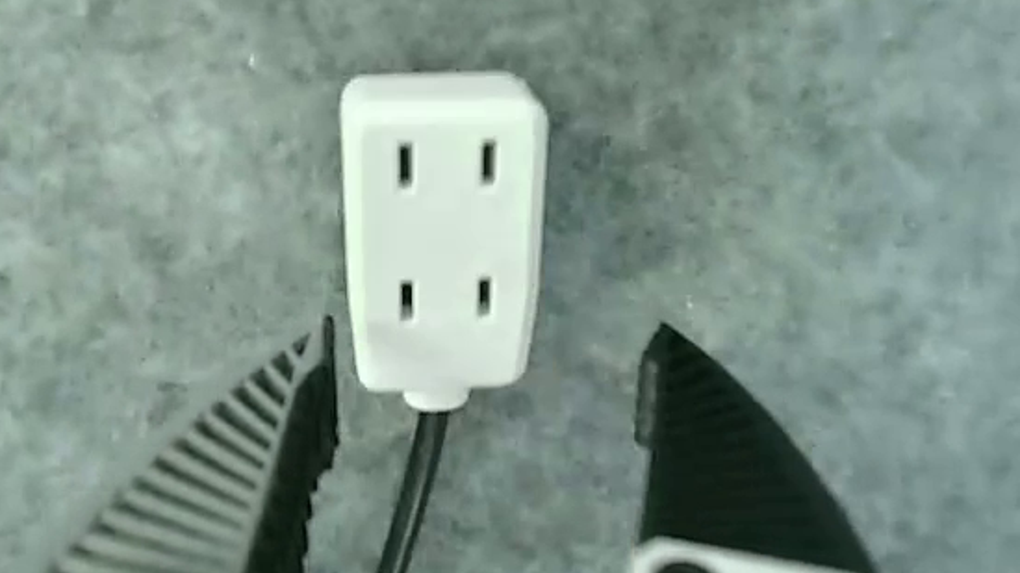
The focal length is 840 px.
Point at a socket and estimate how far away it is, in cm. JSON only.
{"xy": [444, 236], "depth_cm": 12.4}
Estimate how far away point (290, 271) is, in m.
0.147
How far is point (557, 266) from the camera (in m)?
0.151
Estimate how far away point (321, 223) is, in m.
0.145
